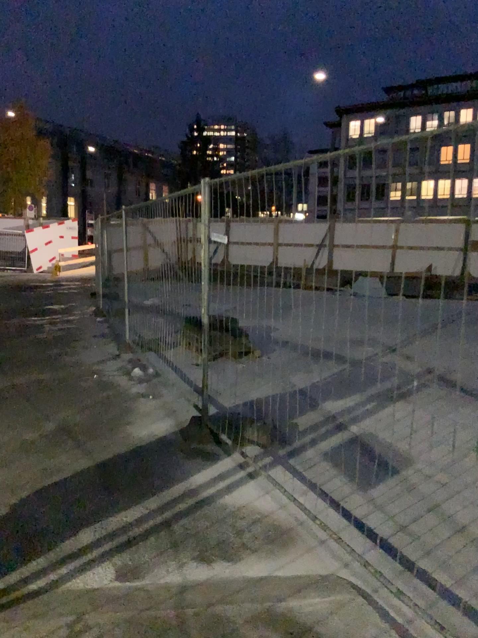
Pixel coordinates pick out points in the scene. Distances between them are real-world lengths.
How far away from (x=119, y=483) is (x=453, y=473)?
216 centimetres

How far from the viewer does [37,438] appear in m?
4.00

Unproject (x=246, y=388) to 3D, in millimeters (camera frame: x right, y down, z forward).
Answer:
(54, 493, 3398)

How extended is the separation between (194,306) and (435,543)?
2.63 m

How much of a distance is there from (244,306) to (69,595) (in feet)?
6.09

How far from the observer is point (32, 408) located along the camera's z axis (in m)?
4.65

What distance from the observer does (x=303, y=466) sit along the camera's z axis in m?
3.58

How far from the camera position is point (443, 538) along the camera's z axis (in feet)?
9.04

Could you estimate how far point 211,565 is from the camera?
8.18 feet

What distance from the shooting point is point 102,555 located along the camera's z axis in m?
2.57

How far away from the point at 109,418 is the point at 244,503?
1.74m

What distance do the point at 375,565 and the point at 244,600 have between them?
2.18 ft

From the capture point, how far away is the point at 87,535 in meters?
2.74

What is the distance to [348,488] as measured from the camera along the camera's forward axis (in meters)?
3.32

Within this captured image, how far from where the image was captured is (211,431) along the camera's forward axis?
4.00m

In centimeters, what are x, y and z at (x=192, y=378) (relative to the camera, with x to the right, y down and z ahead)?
(-39, 56, 444)

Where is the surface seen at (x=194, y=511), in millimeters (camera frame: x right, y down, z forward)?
(-248, 1126, 3000)
